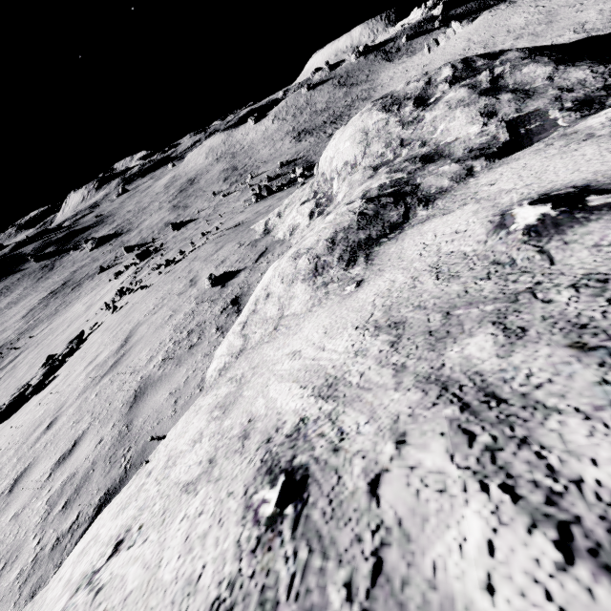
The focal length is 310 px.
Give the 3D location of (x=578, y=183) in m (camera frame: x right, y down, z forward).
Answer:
(2.00, -0.89, 2.24)

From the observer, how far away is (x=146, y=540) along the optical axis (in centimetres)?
164

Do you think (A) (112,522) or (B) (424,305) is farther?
(A) (112,522)

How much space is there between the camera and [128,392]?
475 centimetres

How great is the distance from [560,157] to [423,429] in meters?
3.16

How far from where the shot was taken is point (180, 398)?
3.76m

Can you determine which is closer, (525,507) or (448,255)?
(525,507)

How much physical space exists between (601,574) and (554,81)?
238 inches

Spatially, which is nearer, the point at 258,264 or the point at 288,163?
the point at 258,264

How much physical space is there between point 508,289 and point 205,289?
665cm

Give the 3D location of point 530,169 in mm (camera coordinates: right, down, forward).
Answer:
(2193, -1327, 2980)

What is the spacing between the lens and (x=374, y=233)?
3.76 m

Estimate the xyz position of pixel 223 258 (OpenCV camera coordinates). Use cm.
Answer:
(-251, -145, 938)

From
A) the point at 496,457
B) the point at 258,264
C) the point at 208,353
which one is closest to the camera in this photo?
the point at 496,457

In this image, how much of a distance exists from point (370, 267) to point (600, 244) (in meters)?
1.77

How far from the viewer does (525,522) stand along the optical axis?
2.79 ft

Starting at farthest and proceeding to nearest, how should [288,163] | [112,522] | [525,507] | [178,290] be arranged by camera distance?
1. [288,163]
2. [178,290]
3. [112,522]
4. [525,507]

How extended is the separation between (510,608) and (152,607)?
1325mm

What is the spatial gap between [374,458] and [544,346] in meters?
0.88

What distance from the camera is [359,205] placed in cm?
422

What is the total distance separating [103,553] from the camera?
189 centimetres

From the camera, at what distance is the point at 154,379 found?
459 cm

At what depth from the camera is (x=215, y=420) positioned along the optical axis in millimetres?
2555
